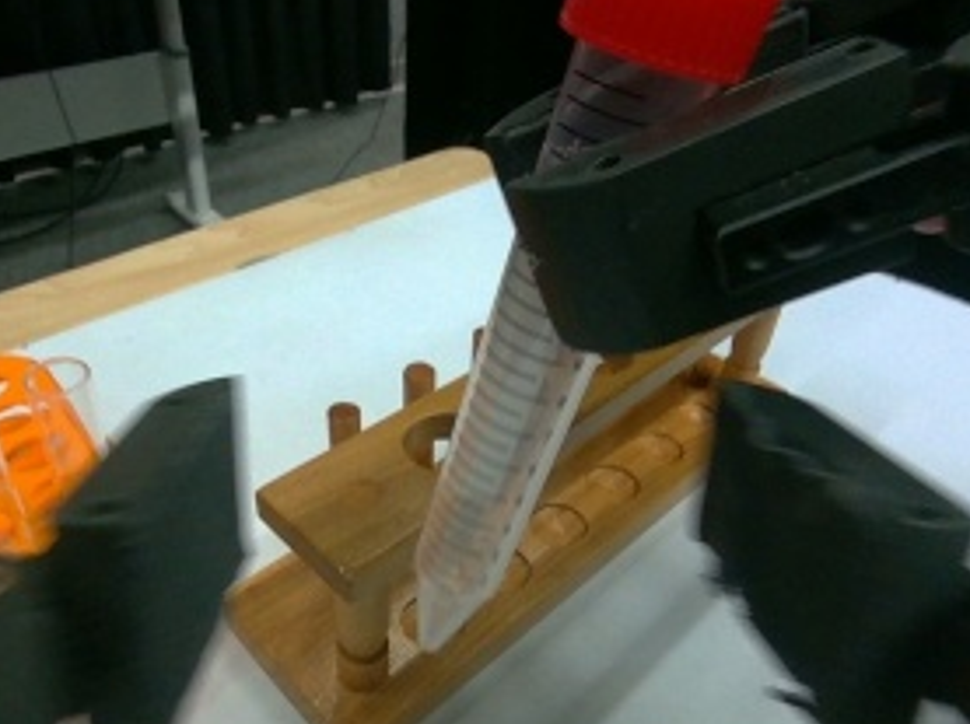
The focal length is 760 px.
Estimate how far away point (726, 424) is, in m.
0.087
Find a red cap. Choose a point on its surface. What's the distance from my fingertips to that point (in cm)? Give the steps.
Where the fingertips would meet: pixel (467, 457), depth: about 11.4 cm
Red cap: pixel (684, 29), depth: about 7.9 cm
Ahead = object depth - fingertip depth = 7.9 - 11.4 = -3.5 cm
Right of the fingertips: about 2.0 cm
Down from the fingertips: about -4.7 cm
Straight-line distance = sqrt(ahead^2 + right^2 + down^2) = sqrt((-3.5)^2 + 2.0^2 + (-4.7)^2) = 6.2 cm
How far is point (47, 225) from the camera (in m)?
1.839
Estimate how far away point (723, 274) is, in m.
0.083
